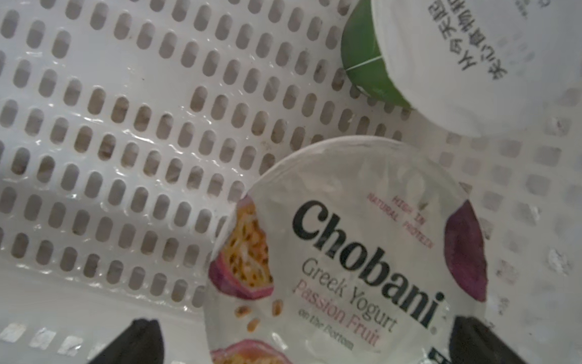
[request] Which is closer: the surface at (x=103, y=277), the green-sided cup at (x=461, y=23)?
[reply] The green-sided cup at (x=461, y=23), I think.
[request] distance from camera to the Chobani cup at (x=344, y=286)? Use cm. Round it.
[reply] Roughly 11 cm from the viewpoint.
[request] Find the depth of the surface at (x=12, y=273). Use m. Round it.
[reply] Close to 0.15 m.
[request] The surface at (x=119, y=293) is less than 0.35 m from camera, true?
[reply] Yes
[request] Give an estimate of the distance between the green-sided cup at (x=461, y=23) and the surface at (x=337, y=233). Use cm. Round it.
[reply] 7 cm
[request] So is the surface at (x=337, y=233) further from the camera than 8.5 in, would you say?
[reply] No
